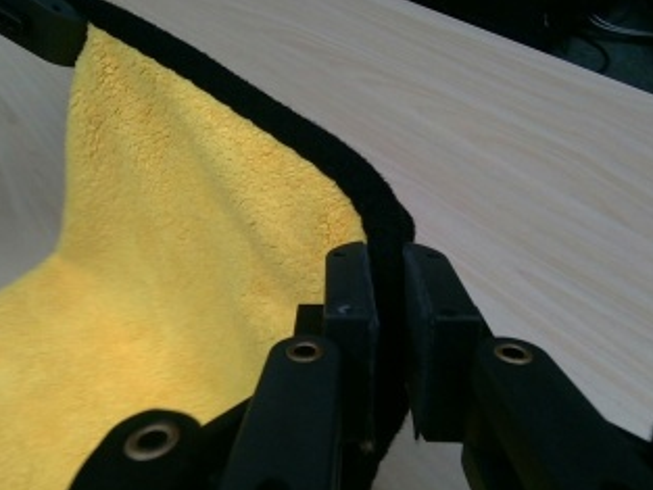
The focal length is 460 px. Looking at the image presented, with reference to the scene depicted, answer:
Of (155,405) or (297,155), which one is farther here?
(155,405)

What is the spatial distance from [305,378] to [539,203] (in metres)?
0.216

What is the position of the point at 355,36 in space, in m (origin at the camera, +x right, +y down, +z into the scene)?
(0.024, -0.169, 0.365)

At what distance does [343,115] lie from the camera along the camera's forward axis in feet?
0.984

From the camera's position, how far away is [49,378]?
193 millimetres

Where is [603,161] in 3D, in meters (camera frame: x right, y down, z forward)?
(0.160, -0.048, 0.256)

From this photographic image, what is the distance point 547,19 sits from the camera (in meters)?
1.472

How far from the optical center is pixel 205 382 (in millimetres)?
182

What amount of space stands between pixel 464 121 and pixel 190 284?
0.653 feet

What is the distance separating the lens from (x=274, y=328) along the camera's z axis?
16.6 centimetres

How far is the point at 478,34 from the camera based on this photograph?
0.353 metres

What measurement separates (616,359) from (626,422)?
26 mm

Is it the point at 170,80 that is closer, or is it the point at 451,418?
the point at 451,418

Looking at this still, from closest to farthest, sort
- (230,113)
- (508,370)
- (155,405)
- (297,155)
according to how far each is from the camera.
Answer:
(508,370)
(297,155)
(230,113)
(155,405)

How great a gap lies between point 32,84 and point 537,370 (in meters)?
0.415

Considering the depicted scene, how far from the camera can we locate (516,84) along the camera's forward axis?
309 millimetres

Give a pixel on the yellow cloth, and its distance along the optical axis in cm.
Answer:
(157, 267), 19.8 cm

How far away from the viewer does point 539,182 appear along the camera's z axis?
0.249 meters
